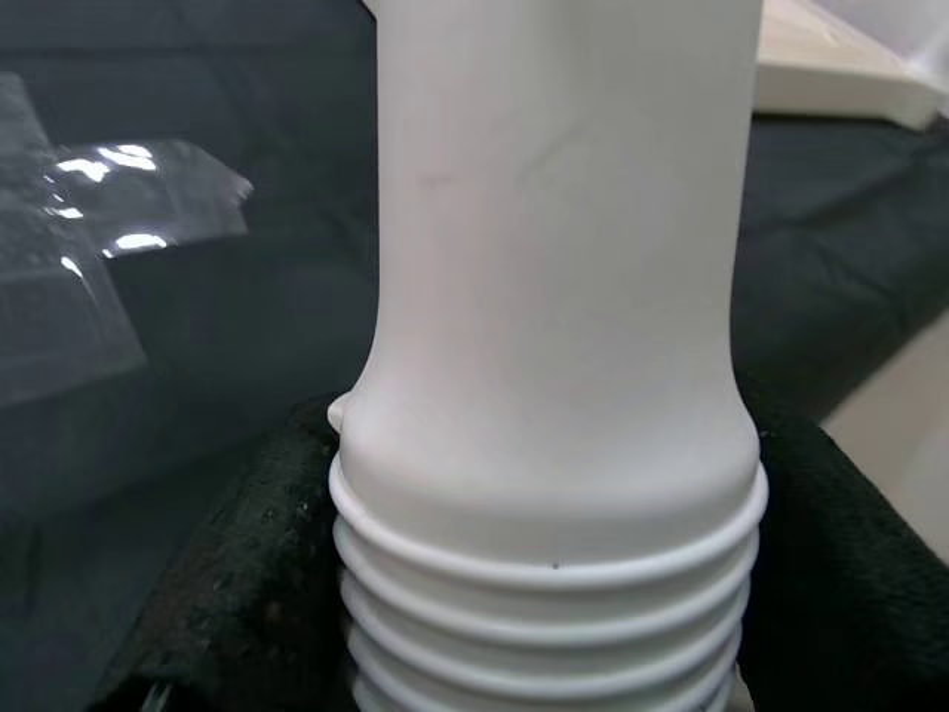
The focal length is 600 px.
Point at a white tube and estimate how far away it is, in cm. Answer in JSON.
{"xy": [549, 481], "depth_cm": 5.5}
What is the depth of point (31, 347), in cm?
14.9
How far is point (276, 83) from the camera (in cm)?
25.7
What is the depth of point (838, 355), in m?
0.25
